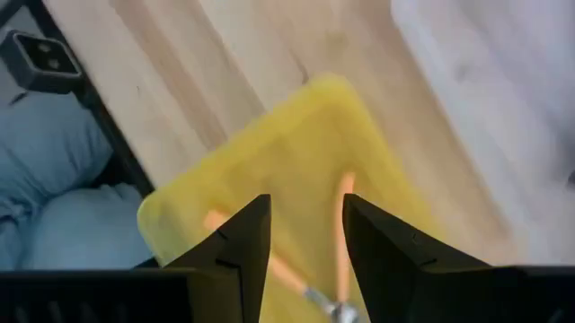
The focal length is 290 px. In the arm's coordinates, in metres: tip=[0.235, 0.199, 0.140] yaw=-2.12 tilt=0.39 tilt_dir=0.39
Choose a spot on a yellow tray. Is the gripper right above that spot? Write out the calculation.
Yellow tray: pixel (270, 170)
Spot straight below the gripper: (352, 160)
Offset right in the image ≈ -0.070 m
Offset up in the image ≈ -0.011 m
Image right, in the arm's axes = (cos(yaw), sin(yaw)) = (cos(-2.12), sin(-2.12)) = (-0.522, -0.853)
Image up, in the arm's axes = (-sin(yaw), cos(yaw)) = (0.853, -0.522)
Move = offset right × image right + offset up × image up = -0.070 × (-0.522, -0.853) + (-0.011) × (0.853, -0.522) = (0.027, 0.065) m
Target = tip + move = (0.235, 0.199) + (0.027, 0.065) = (0.262, 0.264) m
Distance to move = √(0.027² + 0.065²) = 0.070 m
Lined up (within 0.02 m)? 0.070 ≥ 0.02, so no
